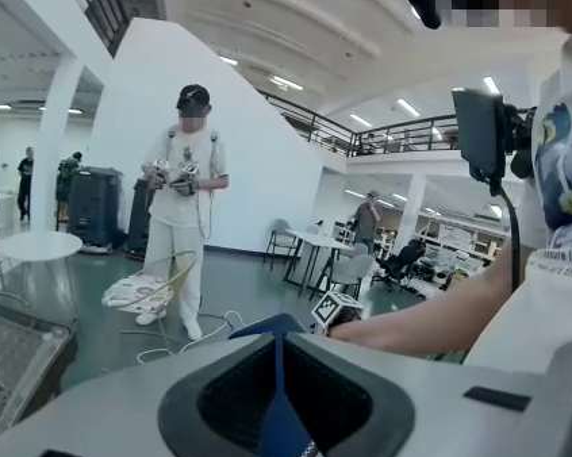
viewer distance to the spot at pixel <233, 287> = 94 in
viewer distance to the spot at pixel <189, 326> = 55 in
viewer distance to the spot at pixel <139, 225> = 90 in
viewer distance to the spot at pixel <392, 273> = 137 in
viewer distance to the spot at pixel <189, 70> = 105 in
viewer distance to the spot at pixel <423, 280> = 143 in
